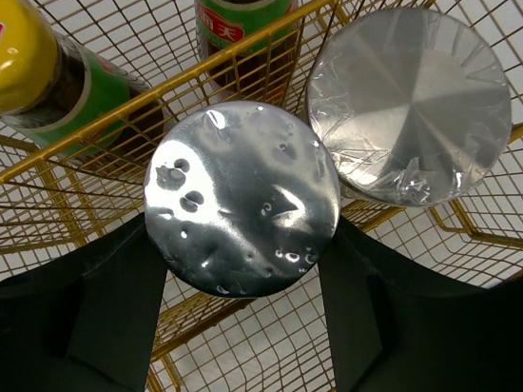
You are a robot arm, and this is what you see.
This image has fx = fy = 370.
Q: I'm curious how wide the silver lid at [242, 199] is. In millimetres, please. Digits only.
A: 56
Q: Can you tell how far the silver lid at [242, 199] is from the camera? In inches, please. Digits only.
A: 4.2
